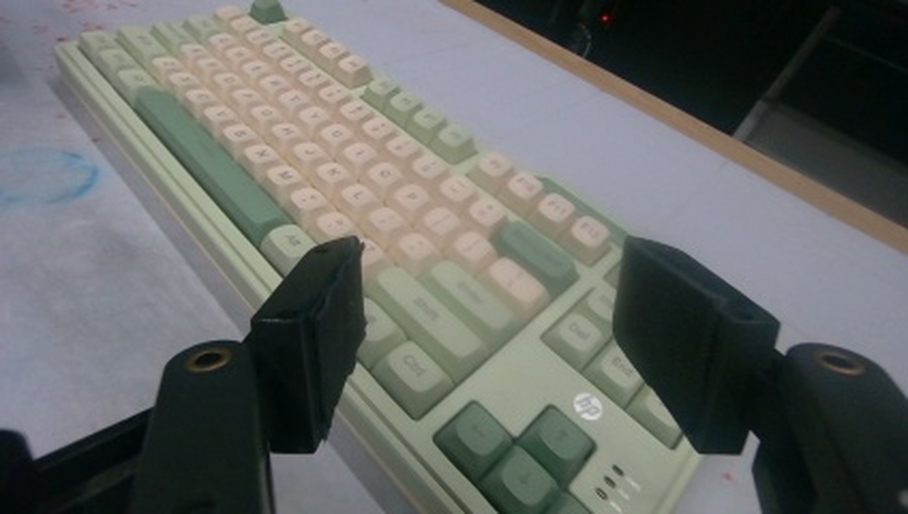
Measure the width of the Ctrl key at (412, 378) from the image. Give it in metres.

I'd estimate 0.022 m.

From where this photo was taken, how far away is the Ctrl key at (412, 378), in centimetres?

It's about 15.0 cm away.

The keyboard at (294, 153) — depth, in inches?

It's 8.5 in away.

